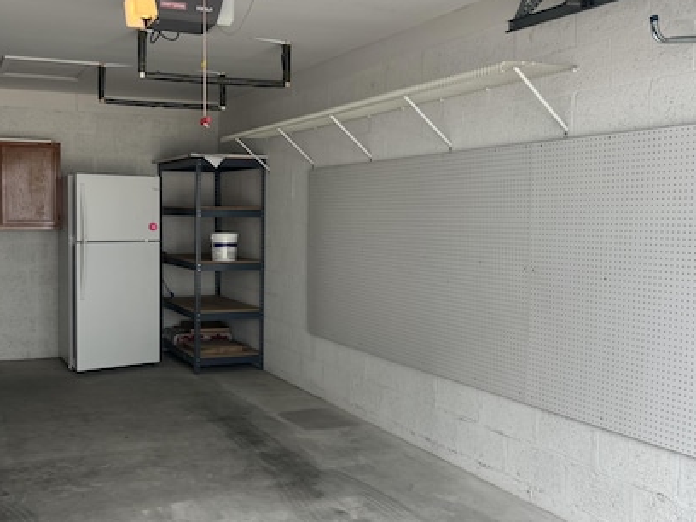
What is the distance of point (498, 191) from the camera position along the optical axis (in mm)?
3885

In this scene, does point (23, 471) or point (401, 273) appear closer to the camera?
point (23, 471)

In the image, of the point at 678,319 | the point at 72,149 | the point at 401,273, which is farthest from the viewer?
the point at 72,149

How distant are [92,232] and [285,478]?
322 centimetres

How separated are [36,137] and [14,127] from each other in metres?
0.21

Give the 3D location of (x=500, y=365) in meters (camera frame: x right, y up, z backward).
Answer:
(0.75, -0.52, -3.91)

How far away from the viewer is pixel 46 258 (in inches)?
275

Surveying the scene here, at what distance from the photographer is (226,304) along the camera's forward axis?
698 cm

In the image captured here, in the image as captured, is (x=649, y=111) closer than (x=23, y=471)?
Yes

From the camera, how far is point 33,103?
679 cm

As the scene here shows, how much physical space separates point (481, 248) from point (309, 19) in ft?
5.17

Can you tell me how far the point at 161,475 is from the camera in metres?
3.97

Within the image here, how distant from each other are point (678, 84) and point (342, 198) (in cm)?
260

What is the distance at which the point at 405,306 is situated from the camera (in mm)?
4633

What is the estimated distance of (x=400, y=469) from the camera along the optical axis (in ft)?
13.7

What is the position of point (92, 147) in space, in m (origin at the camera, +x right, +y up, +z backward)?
(-2.42, 1.08, -7.11)

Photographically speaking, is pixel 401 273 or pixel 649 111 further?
pixel 401 273

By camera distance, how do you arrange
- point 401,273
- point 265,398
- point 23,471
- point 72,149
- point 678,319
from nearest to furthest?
point 678,319, point 23,471, point 401,273, point 265,398, point 72,149

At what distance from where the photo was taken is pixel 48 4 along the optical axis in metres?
3.78

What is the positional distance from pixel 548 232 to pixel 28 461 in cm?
298

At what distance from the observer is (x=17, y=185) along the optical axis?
6.52 meters

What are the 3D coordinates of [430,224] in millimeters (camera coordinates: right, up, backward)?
(458, 206, -4394)

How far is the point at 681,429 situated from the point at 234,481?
6.84ft
